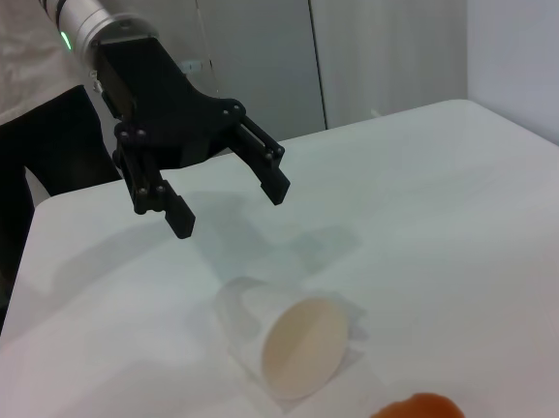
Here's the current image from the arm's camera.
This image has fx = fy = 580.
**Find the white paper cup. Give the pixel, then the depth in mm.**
(284, 338), 468 mm

